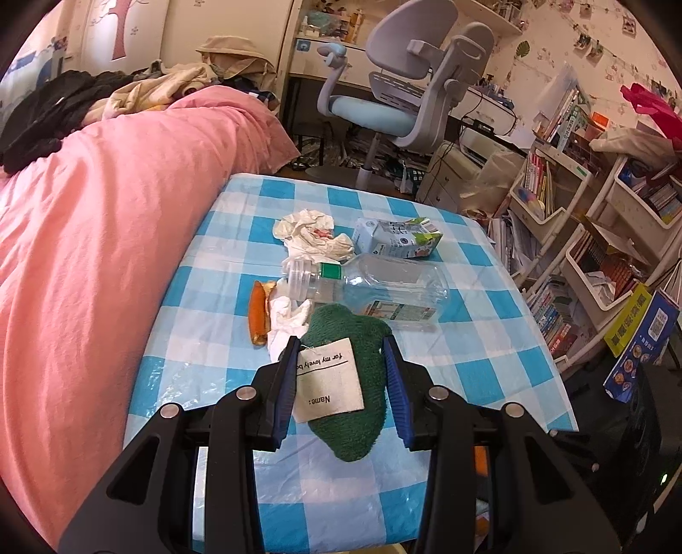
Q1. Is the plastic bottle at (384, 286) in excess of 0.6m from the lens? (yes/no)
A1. No

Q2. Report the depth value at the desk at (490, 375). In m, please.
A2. 0.249m

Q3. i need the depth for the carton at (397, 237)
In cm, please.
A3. 33.0cm

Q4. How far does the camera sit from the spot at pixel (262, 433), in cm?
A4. 6.3cm

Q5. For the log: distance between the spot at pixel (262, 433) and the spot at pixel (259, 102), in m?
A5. 0.815m

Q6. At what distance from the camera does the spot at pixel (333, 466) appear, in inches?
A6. 6.3in

